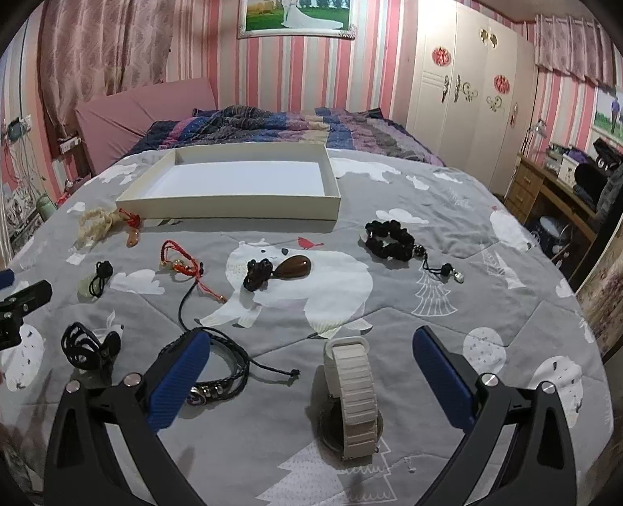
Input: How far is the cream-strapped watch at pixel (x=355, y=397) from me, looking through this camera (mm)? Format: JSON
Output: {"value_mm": 122}
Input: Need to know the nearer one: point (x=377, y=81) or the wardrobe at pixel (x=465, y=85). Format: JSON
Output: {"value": "wardrobe at pixel (x=465, y=85)"}
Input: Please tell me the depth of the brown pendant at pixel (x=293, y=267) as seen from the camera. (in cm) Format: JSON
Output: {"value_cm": 24.0}
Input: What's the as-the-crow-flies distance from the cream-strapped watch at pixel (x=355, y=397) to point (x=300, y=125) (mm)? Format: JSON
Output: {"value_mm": 1817}
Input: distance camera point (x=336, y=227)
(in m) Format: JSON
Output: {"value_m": 0.308}
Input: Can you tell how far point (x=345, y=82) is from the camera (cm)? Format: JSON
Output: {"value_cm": 236.4}
